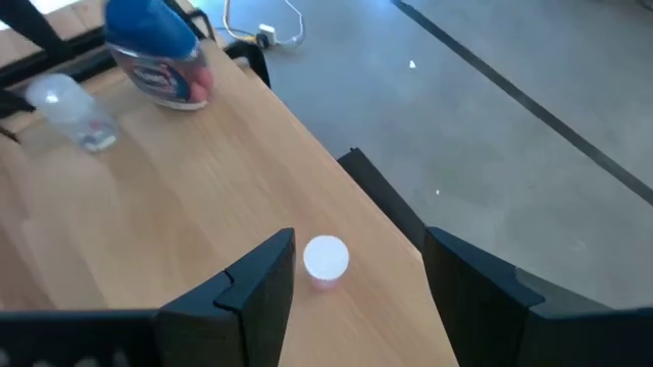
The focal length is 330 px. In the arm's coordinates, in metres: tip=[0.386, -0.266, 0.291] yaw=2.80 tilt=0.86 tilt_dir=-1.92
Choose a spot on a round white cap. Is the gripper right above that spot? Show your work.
Round white cap: at (324, 251)
Where the gripper would land: (344, 307)
Offset right in the image ≈ -0.014 m
Offset up in the image ≈ 0.022 m
Image right, in the arm's axes = (cos(yaw), sin(yaw)) = (cos(2.80), sin(2.80)) = (-0.942, 0.335)
Image up, in the arm's axes = (-sin(yaw), cos(yaw)) = (-0.335, -0.942)
Move = offset right × image right + offset up × image up = -0.014 × (-0.942, 0.335) + 0.022 × (-0.335, -0.942) = (0.006, -0.025) m
Target = tip + move = (0.386, -0.266) + (0.006, -0.025) = (0.392, -0.291) m
Distance to move = √(0.006² + (-0.025)²) = 0.026 m
Lined up (within 0.02 m)? 0.026 ≥ 0.02, so no
